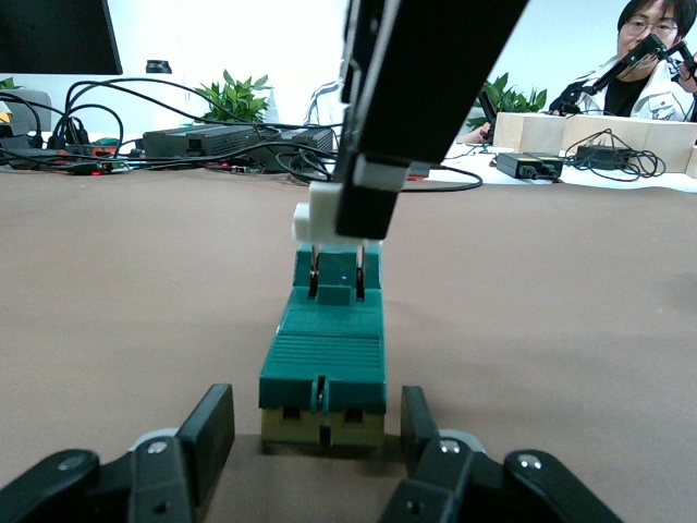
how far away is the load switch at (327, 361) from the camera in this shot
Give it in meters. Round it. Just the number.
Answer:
0.15
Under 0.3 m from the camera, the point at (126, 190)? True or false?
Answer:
False.
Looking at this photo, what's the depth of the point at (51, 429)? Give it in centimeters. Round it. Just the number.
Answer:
15
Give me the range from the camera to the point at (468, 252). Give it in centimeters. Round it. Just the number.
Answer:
35
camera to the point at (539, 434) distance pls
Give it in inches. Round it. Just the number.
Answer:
6
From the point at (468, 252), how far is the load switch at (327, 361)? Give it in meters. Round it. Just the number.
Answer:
0.23
